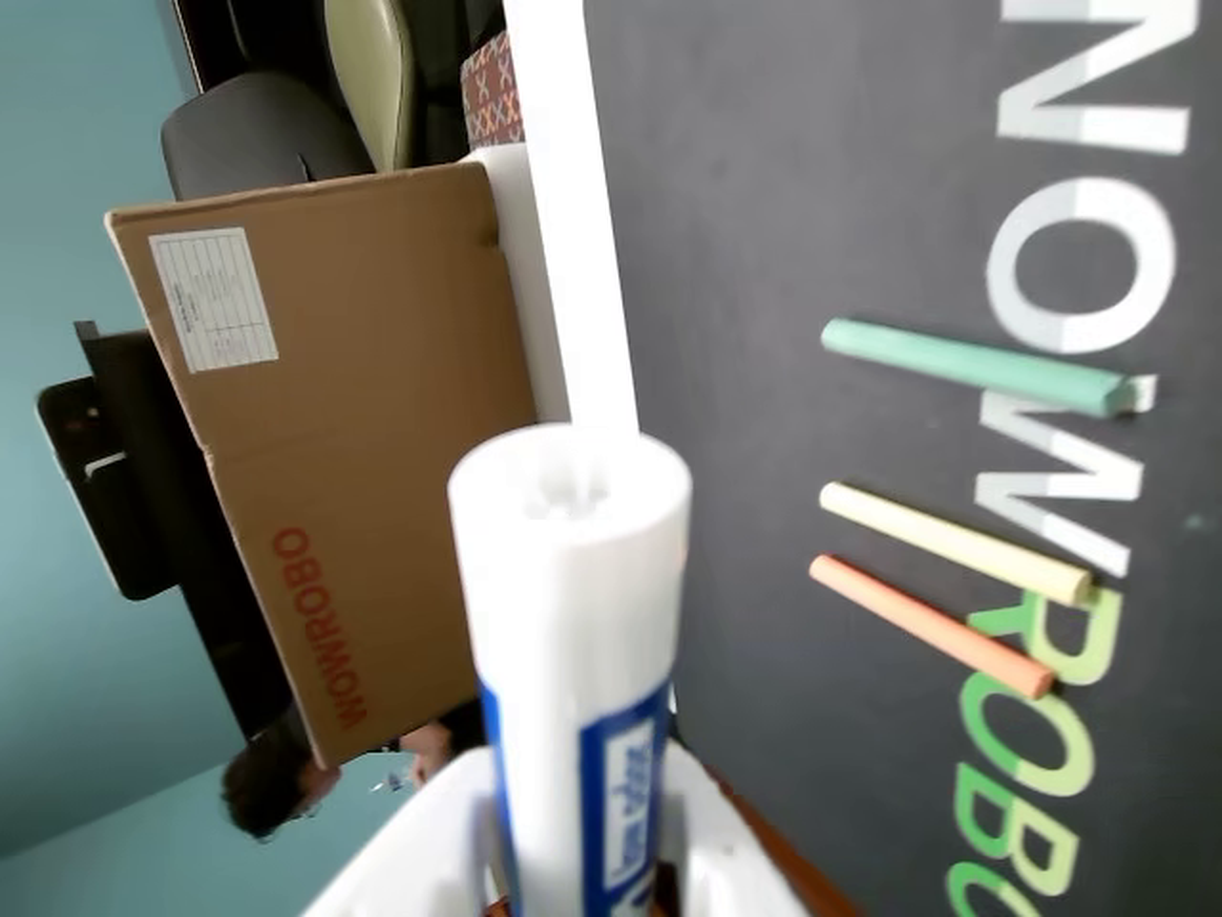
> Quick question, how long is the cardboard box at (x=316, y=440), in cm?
Around 32.8 cm.
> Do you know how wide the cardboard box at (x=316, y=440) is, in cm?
Around 21.6 cm.
